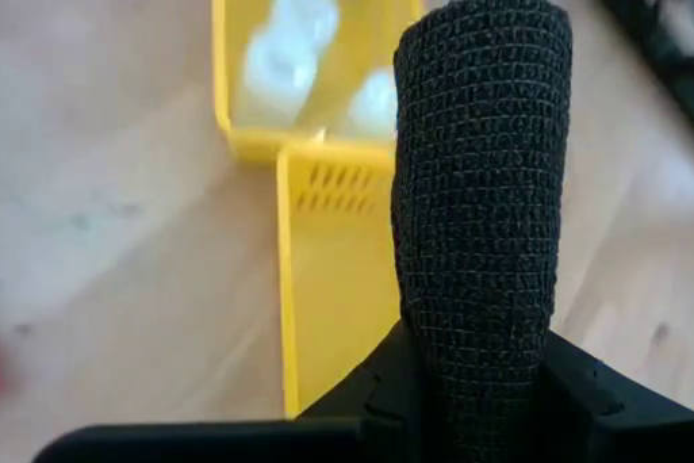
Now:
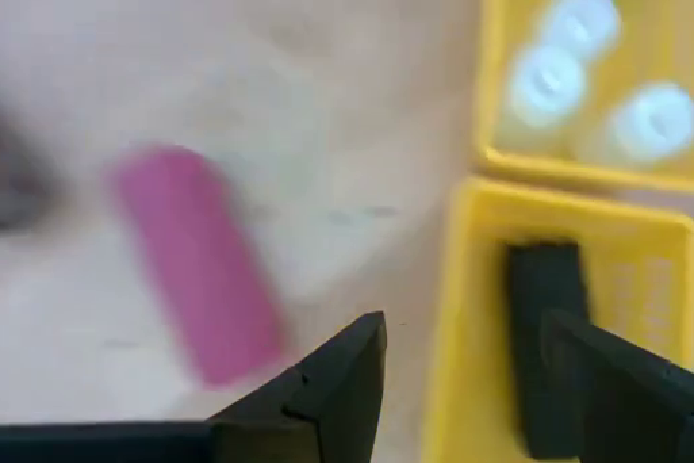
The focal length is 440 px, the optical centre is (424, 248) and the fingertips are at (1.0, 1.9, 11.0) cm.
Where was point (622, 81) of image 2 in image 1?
[357, 71]
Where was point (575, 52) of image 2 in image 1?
[302, 37]
